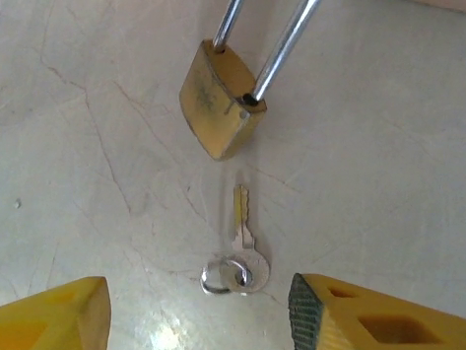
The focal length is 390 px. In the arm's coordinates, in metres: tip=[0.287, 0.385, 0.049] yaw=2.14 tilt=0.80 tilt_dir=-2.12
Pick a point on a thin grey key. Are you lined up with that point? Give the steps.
Thin grey key: at (243, 240)
Going straight down, the gripper lands at: (245, 284)
Gap right in the picture: about 0.001 m
Gap up in the picture: about 0.014 m
Picture right, in the arm's axes = (cos(yaw), sin(yaw)) = (cos(2.14), sin(2.14)) = (-0.539, 0.842)
Picture up, in the arm's axes = (-sin(yaw), cos(yaw)) = (-0.842, -0.539)
Move = gap right * picture right + gap up * picture up = 0.001 * (-0.539, 0.842) + 0.014 * (-0.842, -0.539) = (-0.012, -0.007) m
New position = tip + move = (0.287, 0.385) + (-0.012, -0.007) = (0.275, 0.378) m
Length of the move = sqrt((-0.012)^2 + (-0.007)^2) = 0.014 m
Lined up (within 0.02 m)? 0.014 < 0.02, so yes
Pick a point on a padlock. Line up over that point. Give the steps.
Padlock: at (221, 105)
Going straight down, the gripper lands at: (245, 284)
Gap right in the picture: about 0.003 m
Gap up in the picture: about 0.051 m
Picture right, in the arm's axes = (cos(yaw), sin(yaw)) = (cos(2.14), sin(2.14)) = (-0.539, 0.842)
Picture up, in the arm's axes = (-sin(yaw), cos(yaw)) = (-0.842, -0.539)
Move = gap right * picture right + gap up * picture up = 0.003 * (-0.539, 0.842) + 0.051 * (-0.842, -0.539) = (-0.045, -0.025) m
New position = tip + move = (0.287, 0.385) + (-0.045, -0.025) = (0.242, 0.360) m
Length of the move = sqrt((-0.045)^2 + (-0.025)^2) = 0.051 m
Lined up before the move (within 0.02 m)? 0.051 >= 0.02, so no
